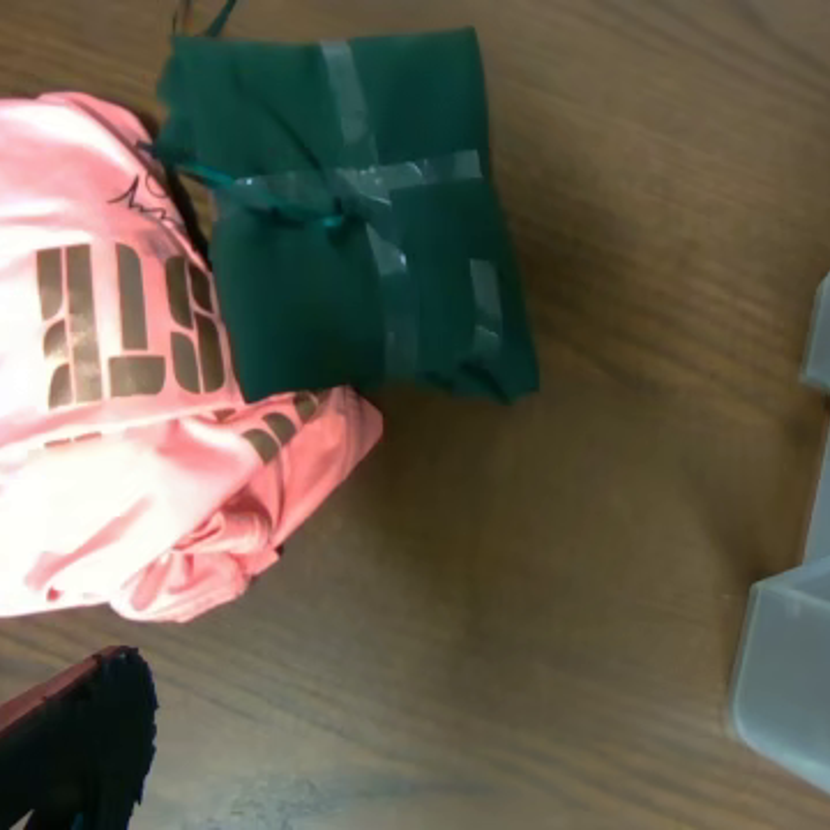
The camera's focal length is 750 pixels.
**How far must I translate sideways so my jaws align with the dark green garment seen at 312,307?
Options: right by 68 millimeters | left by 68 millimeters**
left by 68 millimeters

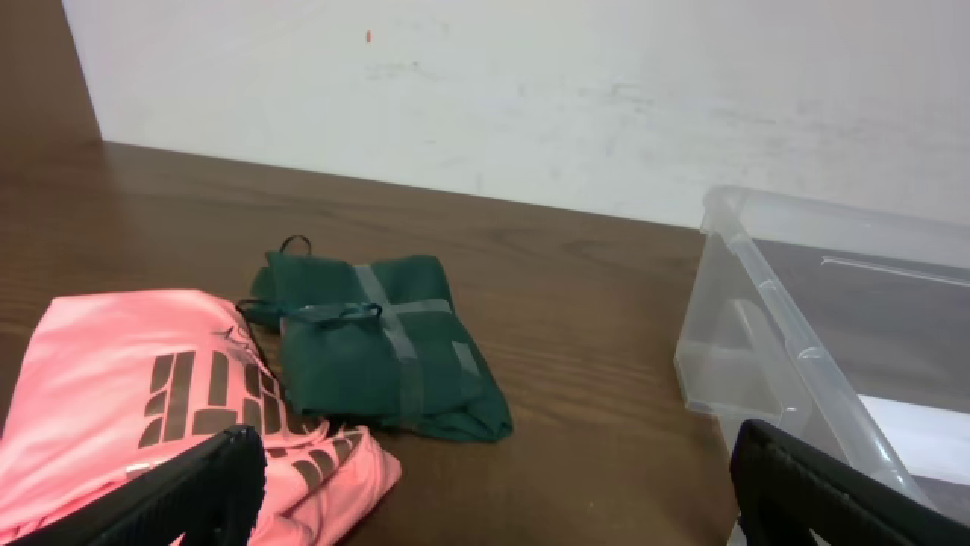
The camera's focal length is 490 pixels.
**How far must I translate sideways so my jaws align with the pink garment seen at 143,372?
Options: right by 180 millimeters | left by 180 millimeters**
left by 180 millimeters

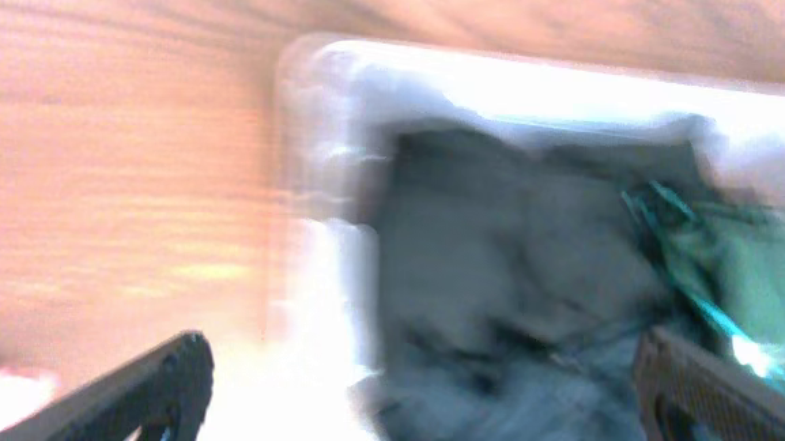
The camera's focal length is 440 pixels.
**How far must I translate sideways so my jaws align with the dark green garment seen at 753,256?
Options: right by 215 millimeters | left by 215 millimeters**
right by 215 millimeters

